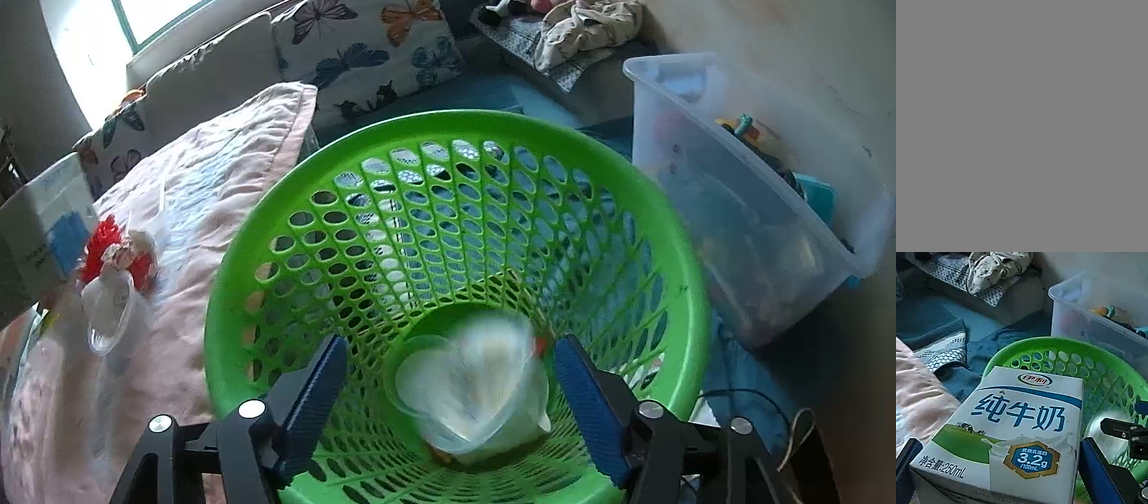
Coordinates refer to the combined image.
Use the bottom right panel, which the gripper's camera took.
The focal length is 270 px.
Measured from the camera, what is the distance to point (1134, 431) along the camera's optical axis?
0.782 feet

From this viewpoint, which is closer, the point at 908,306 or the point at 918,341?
the point at 918,341

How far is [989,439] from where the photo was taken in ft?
0.354

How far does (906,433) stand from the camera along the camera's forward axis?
278 mm

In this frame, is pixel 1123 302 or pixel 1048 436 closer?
pixel 1048 436

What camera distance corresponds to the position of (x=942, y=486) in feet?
0.292

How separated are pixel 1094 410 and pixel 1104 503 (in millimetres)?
412

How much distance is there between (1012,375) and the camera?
0.523ft

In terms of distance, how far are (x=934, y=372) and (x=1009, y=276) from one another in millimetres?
452

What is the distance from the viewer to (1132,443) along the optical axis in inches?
8.76

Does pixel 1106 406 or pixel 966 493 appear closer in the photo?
pixel 966 493

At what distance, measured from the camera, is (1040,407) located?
5.14 inches

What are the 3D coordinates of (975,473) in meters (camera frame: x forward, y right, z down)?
(0.091, -0.016, 0.034)

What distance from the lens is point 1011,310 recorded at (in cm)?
98.7

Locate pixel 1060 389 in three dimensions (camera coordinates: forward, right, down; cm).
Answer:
(14.8, 2.2, 0.6)

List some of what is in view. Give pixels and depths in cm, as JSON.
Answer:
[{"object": "milk carton", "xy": [1004, 456], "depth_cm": 10.0}, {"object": "basket", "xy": [1125, 382], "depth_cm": 42.4}]

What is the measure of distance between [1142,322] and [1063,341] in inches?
22.72

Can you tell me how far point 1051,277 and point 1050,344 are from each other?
707mm
